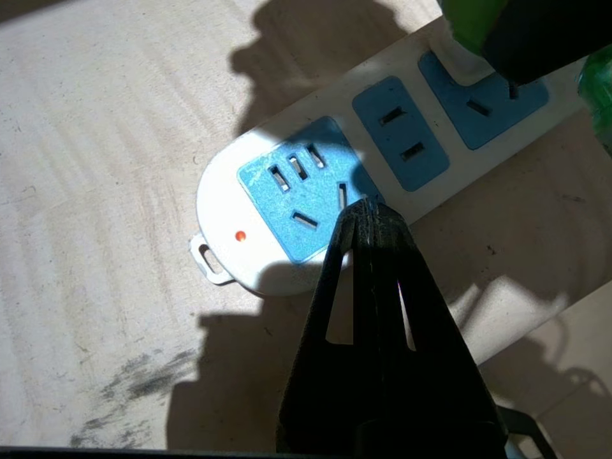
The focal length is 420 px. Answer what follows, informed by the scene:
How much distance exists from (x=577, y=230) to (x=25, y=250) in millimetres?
217

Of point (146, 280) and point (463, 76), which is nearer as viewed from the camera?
point (463, 76)

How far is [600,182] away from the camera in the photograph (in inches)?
6.71

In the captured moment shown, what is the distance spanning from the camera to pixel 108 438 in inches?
5.99

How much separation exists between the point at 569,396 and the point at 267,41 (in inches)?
38.33

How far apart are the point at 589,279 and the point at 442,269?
6.5 centimetres

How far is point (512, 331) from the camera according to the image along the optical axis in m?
0.168

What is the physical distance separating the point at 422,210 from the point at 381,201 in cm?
1.4

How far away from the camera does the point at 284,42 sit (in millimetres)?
169

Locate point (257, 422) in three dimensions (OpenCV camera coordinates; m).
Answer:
(-0.018, 0.072, 0.155)

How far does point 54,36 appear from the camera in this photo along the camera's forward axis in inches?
6.63

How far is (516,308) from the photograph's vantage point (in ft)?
0.549

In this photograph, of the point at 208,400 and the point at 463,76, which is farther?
the point at 208,400

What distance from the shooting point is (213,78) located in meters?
0.167

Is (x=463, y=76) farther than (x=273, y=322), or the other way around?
(x=273, y=322)

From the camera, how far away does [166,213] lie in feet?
0.529

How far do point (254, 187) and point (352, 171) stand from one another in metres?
0.031

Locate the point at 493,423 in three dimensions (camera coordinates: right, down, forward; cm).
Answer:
(3.0, 3.2, 6.6)

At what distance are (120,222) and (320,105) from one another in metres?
0.086

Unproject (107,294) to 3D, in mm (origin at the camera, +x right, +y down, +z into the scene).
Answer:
(-72, 24, 158)

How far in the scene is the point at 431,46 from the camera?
134 millimetres
